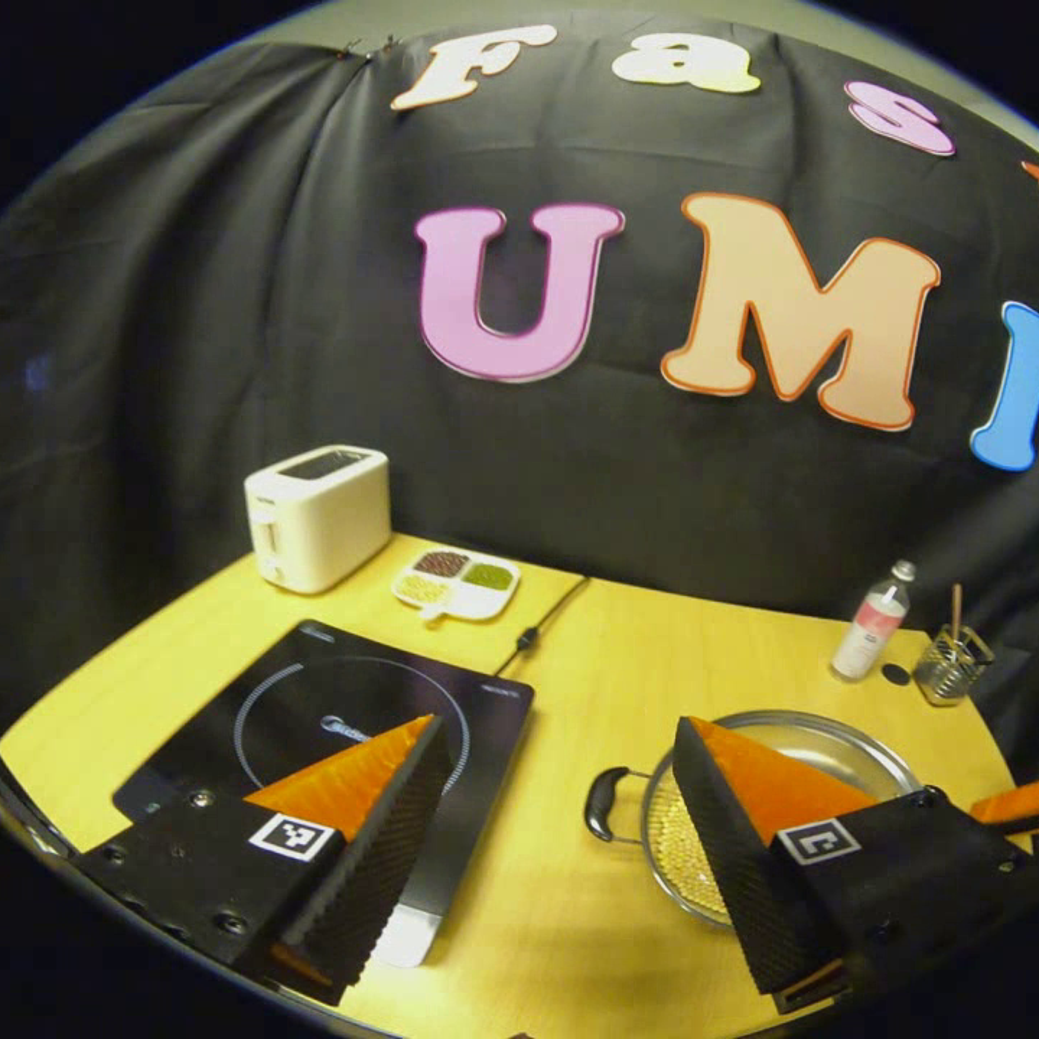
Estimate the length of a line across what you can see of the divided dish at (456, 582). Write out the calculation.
Physical span: about 17.0 cm
Edge pixels: (396, 583), (518, 587)
Apparent span = sqrt((518 - 396)^2 + (587 - 583)^2) = 122 px
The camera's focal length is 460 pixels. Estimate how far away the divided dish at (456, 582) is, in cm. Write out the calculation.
Distance from the camera = focal length * physical span / apparent span = 460 * 17.0 / 122 = 64.1 cm
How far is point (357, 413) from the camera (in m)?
0.679
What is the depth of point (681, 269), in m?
0.471
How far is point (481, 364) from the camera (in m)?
0.603
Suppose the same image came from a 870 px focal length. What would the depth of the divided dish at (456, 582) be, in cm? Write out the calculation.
Distance from the camera = focal length * physical span / apparent span = 870 * 17.0 / 122 = 121.2 cm
